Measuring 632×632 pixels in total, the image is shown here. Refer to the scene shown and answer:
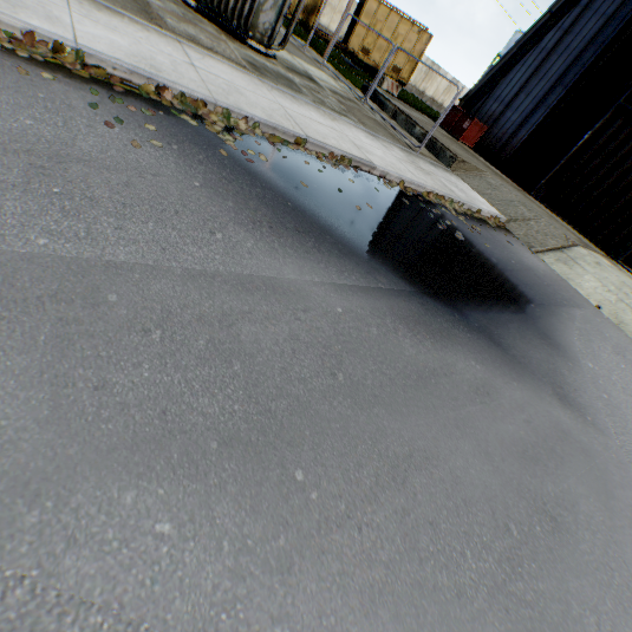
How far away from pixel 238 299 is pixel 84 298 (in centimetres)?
112

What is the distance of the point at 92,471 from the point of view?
1.77 m

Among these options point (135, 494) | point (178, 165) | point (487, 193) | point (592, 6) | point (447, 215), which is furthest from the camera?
point (592, 6)

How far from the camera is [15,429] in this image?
1.73m

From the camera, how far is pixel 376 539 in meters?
2.30

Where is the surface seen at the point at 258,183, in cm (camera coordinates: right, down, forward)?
(-77, -176, 493)

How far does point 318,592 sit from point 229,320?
179cm

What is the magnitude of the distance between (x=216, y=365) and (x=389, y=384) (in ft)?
5.21

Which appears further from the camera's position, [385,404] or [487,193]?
[487,193]

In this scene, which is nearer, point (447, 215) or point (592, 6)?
point (447, 215)

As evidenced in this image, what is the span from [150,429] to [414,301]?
3.62 m

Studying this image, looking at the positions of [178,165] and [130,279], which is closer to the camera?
[130,279]

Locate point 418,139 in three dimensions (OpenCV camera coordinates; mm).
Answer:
(4058, -6998, 14817)

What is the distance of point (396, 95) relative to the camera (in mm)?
28317

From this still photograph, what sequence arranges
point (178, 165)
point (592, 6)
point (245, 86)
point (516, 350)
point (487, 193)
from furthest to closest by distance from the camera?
point (592, 6), point (487, 193), point (245, 86), point (516, 350), point (178, 165)

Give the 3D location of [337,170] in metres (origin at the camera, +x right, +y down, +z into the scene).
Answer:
(0.40, -2.81, 7.19)

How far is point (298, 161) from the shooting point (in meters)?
6.41

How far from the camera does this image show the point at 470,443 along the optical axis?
341cm

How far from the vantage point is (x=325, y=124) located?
8.56 m

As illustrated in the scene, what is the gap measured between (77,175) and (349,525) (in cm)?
344

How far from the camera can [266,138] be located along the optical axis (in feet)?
20.9

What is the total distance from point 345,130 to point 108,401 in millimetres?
9014

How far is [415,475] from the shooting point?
9.23 ft
